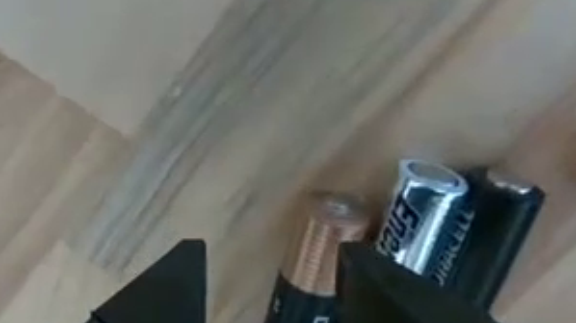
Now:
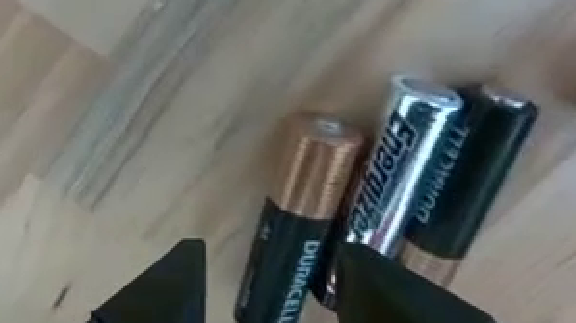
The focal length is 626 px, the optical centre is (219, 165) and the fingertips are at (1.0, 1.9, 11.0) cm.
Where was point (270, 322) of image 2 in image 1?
out of view
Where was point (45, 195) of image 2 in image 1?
[73, 260]
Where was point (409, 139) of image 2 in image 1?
[413, 222]
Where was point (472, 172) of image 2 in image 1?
[481, 254]
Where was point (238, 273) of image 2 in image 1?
out of view
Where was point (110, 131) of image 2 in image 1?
[134, 204]
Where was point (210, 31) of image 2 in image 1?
[227, 115]
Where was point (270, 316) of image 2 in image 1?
out of view
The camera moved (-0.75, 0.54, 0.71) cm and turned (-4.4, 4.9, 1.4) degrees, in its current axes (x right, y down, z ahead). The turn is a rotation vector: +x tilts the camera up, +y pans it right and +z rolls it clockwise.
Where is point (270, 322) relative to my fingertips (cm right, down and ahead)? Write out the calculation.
In image 1: out of view, so can't triangulate
Estimated depth ≈ 12.9 cm
Right of the camera = (x − centre x) × depth / focal length = (270 − 219) × 12.9 / 626 = 1.1 cm
Down from the camera = (y − centre y) × depth / focal length = (322 − 165) × 12.9 / 626 = 3.2 cm
From the fingertips = (right, down, depth) − fingertips = (1.1, 3.2, 12.9) − (1.0, 1.9, 11.0) = (0.1, 1.3, 1.9) cm
Between the fingers? no
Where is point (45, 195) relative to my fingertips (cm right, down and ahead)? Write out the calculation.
In image 1: (73, 260)
Lens distortion: small
Without the rotation = (73, 260) rotated by (4.4, -4.9, -1.4) degrees = (19, 217)
Parallax in x = 19 − 45 = -26 px
Pixels from centre = 19 − 219 = -200 px
Depth = (focal length × move right − pixels from centre × move ahead) / parallax = (626 × (-0.75) − (-200) × 0.71) / (-26) = (-469.5 − (-142)) / (-26) = -327.5 / (-26) = 12.6 cm
Right of the camera = (x − centre x) × depth / focal length = (45 − 219) × 12.6 / 626 = -3.5 cm
Down from the camera = (y − centre y) × depth / focal length = (195 − 165) × 12.6 / 626 = 0.6 cm
From the fingertips = (right, down, depth) − fingertips = (-3.5, 0.6, 12.6) − (1.0, 1.9, 11.0) = (-4.5, -1.3, 1.6) cm
Between the fingers? no
